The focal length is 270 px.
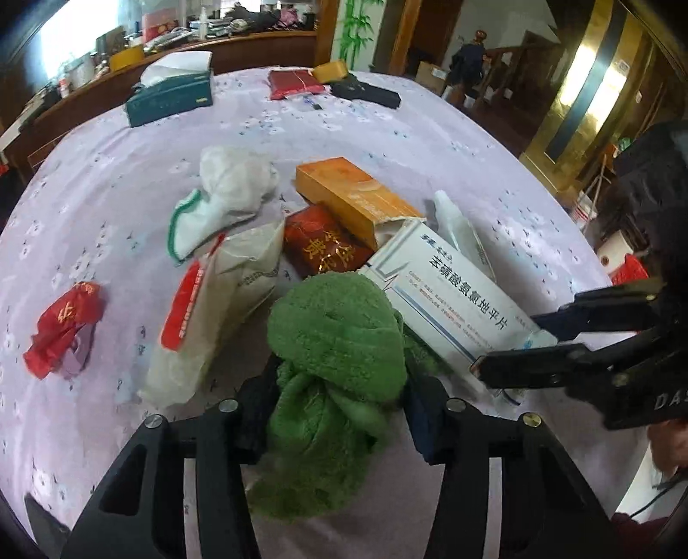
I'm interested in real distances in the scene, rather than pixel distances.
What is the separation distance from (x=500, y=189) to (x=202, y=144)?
0.364 metres

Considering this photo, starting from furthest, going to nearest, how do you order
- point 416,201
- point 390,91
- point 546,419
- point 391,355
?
point 390,91
point 416,201
point 546,419
point 391,355

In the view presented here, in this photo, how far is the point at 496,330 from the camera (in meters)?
0.120

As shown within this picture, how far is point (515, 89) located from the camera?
1.993 m

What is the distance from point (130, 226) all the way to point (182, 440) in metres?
0.200

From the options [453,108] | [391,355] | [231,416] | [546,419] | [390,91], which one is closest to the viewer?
[231,416]

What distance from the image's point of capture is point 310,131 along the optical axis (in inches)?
10.76

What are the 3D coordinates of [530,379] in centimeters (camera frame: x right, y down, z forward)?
(8.2, 4.1, 8.8)

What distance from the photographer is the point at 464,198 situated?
0.245 meters

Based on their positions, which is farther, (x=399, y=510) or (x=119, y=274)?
(x=119, y=274)

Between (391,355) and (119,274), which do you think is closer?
(391,355)

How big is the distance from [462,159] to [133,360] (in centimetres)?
39.8

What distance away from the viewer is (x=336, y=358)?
0.088m

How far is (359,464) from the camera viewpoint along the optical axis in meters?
0.083

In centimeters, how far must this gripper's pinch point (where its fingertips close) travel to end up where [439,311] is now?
5.6

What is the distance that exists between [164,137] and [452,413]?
396 millimetres

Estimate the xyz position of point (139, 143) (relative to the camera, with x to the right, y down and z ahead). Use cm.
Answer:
(-27.4, -19.1, 23.9)

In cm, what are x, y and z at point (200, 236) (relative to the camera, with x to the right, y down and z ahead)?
(-9.2, -3.2, 15.1)

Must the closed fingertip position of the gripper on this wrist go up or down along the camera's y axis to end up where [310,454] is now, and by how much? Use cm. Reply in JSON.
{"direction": "down", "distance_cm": 2.4}

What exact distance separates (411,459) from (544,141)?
86.14 inches

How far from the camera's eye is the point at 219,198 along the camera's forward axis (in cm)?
14.9

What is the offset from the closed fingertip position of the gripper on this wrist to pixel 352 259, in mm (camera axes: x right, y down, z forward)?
(6, -49, 19)

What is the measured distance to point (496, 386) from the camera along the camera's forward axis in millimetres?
102

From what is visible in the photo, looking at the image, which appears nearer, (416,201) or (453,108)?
(416,201)

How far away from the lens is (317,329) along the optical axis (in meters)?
0.092

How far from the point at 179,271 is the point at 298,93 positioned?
33.6 centimetres

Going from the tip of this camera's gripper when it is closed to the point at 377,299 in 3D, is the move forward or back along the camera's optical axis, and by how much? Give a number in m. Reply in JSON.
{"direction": "back", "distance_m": 0.027}
